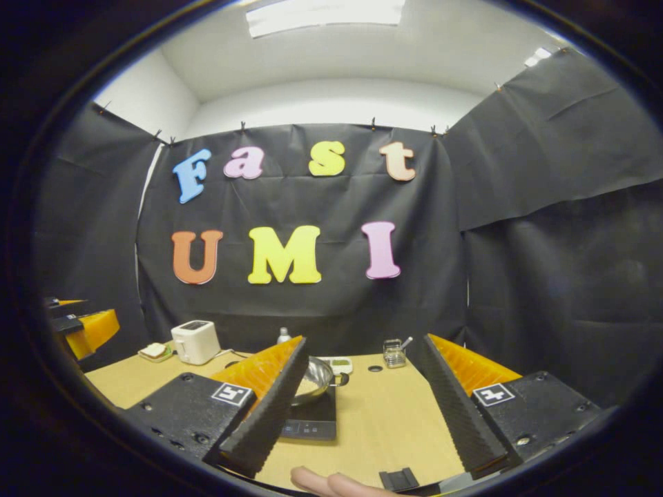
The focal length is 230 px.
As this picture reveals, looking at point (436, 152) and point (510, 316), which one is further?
point (436, 152)

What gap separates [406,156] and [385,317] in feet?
3.304

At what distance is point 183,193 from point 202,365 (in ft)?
3.514

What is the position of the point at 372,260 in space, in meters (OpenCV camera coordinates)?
(0.191, 0.064, 1.020)

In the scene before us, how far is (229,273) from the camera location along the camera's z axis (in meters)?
1.034

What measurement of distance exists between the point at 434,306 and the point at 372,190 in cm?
73.4

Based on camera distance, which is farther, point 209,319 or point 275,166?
point 275,166

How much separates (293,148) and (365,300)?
104.7 centimetres

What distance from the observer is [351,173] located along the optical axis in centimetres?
114.5

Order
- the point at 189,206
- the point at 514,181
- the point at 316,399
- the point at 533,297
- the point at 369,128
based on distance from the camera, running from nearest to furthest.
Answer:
the point at 316,399 → the point at 533,297 → the point at 514,181 → the point at 189,206 → the point at 369,128

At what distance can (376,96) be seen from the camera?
4.304 feet

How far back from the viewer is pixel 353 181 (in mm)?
1134

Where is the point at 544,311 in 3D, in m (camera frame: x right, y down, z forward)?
(0.717, 0.247, 0.457)

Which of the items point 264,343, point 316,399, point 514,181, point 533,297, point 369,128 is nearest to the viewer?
point 316,399

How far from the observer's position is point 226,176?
1.137 meters

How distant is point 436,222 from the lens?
102.1cm

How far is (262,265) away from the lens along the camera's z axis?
1.061m

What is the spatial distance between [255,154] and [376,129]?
2.497 feet

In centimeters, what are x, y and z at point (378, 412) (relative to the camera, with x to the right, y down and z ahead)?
(9.7, 46.8, 40.0)

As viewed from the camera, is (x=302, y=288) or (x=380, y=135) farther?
(x=380, y=135)

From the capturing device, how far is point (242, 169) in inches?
45.07

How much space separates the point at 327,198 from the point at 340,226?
7.34 inches

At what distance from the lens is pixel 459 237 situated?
0.984 m
